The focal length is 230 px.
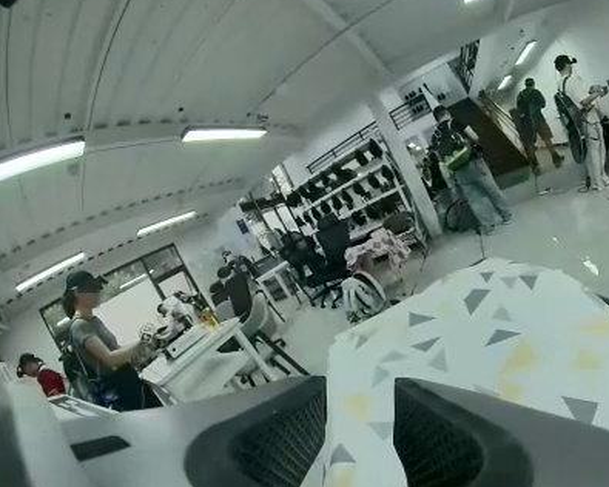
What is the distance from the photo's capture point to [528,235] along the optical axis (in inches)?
68.55

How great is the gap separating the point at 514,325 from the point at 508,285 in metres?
0.17

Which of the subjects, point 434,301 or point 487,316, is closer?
point 487,316

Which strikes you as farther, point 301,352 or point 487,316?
point 301,352

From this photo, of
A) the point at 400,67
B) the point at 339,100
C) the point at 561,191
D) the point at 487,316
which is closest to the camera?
the point at 487,316

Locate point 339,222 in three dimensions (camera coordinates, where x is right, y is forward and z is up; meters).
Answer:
(0.491, 3.252, 0.298)

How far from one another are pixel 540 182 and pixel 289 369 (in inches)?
175.26

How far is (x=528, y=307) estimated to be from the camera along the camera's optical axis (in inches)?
13.91

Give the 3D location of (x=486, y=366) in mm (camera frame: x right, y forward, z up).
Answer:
(331, 312, -230)

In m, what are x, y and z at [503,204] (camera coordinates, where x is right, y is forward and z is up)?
(2.461, 2.255, 0.563)

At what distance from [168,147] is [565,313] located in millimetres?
3818

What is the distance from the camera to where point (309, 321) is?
3.08 m

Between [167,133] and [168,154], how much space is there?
2.292 feet

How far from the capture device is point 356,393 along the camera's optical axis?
18.10 inches

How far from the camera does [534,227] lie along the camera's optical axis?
1.78m

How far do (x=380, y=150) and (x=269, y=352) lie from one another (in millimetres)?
3048

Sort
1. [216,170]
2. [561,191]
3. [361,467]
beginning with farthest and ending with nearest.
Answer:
[216,170], [561,191], [361,467]

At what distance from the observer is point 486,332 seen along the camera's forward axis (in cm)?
38.5

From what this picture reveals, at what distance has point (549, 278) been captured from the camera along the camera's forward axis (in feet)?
1.22

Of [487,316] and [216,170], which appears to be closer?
[487,316]

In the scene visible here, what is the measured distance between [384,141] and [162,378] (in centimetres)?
404.8

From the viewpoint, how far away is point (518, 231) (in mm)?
1926

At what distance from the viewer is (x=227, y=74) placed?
2.27 meters
